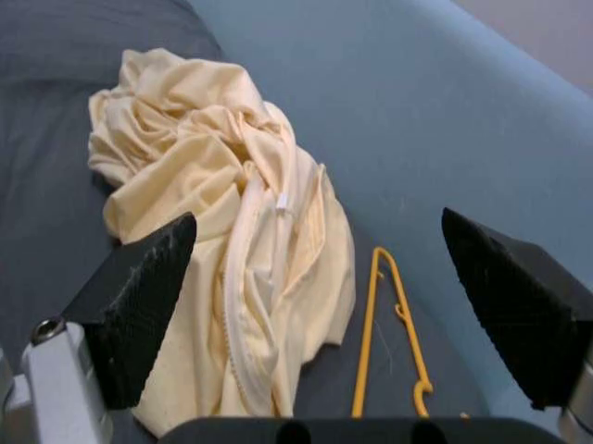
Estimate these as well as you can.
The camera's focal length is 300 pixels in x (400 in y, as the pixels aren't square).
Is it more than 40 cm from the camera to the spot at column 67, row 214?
No
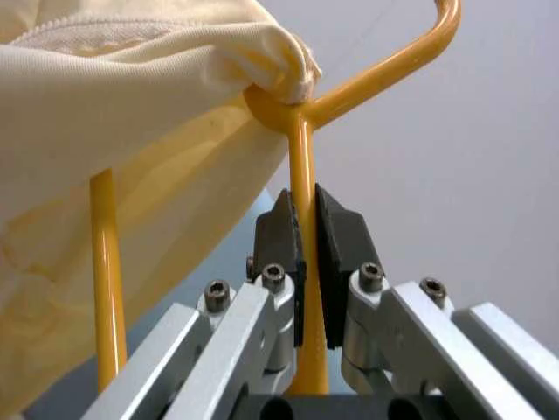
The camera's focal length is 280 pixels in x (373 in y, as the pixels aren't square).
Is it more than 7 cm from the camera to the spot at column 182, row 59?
Yes
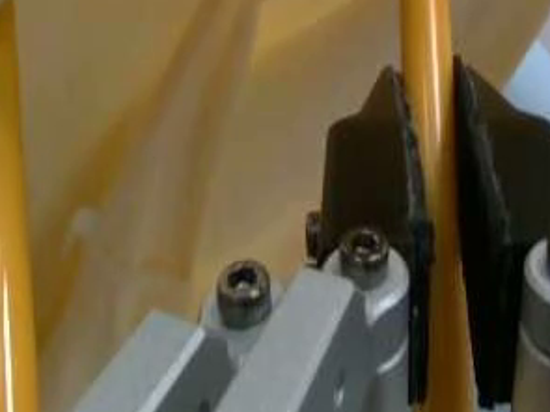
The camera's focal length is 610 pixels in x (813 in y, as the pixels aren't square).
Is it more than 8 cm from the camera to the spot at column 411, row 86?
Yes
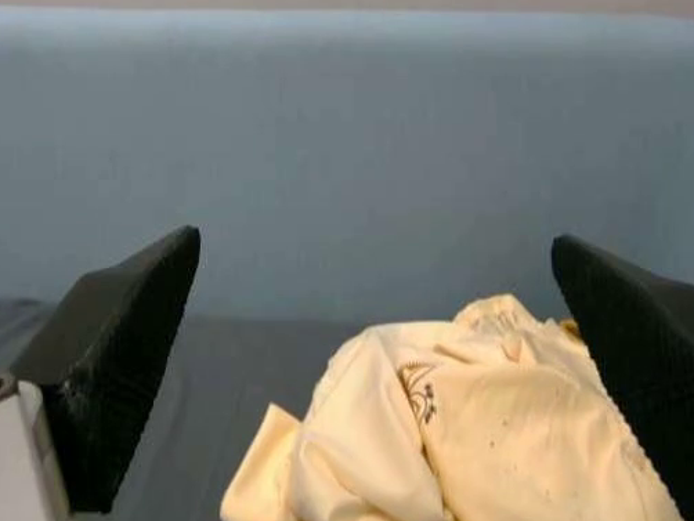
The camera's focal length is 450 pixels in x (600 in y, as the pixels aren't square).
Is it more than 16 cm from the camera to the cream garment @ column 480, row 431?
Yes
